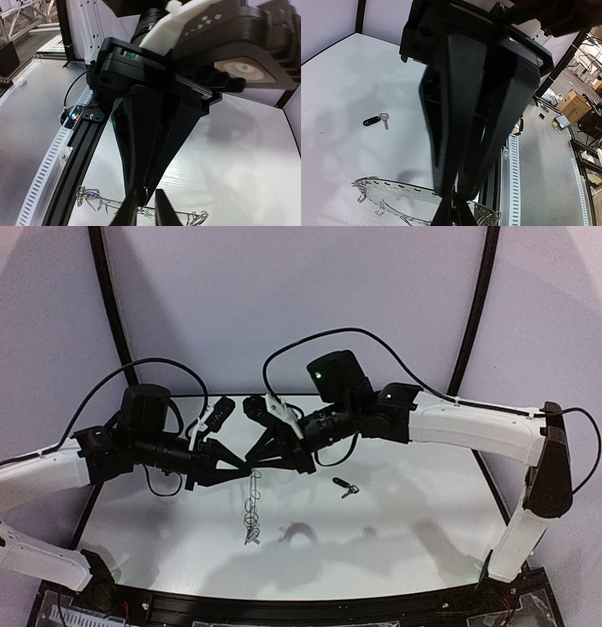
**From the camera's point of view, which is nearer: the point at (362, 109) or the point at (439, 44)? Use a full sentence.**
Depth-wise, of the point at (362, 109) and the point at (439, 44), the nearer is the point at (439, 44).

**how far the point at (439, 44) from the black-headed key at (376, 120)
Use a full sentence.**
In the real scene, the point at (439, 44) and the black-headed key at (376, 120) are separated by 36.7 cm, point to point.

**What distance is the black-headed key at (376, 120) from the camera at? Use a full sentence.**
Relative to the camera, the black-headed key at (376, 120) sits at a depth of 38.6 cm.

**What depth would a depth sensor at the camera report for the point at (451, 192)? Use a full sentence.**
Seen from the camera, the point at (451, 192) lies at a depth of 7.7 cm.

**What's the distance from my viewpoint to the point at (562, 104)? Use a full sentence.**
The point at (562, 104) sits 244.0 cm from the camera.

**Would the point at (516, 60) be farther from the viewpoint than the point at (540, 207)? Write 1 for yes and 0 for no.**
0

**Where along the depth axis is the point at (545, 90), counting from the camera? Use a full sentence.**
The camera's distance to the point at (545, 90) comes out to 71.6 cm.

